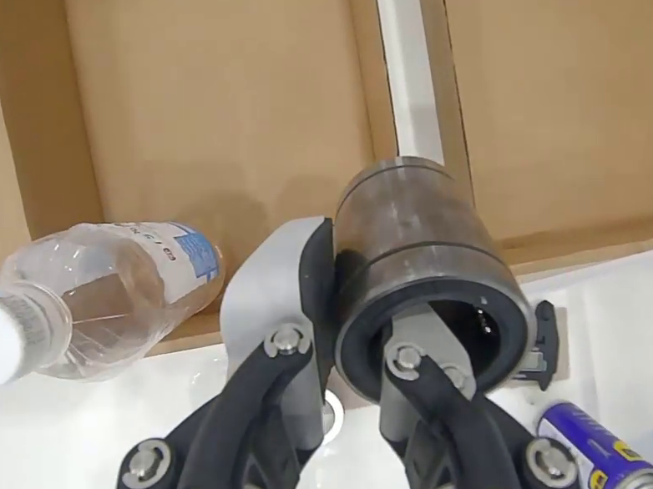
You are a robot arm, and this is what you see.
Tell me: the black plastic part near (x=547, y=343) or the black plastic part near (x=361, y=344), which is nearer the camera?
the black plastic part near (x=361, y=344)
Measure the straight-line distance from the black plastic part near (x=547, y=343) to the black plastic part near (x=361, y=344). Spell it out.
two hundred fifty millimetres
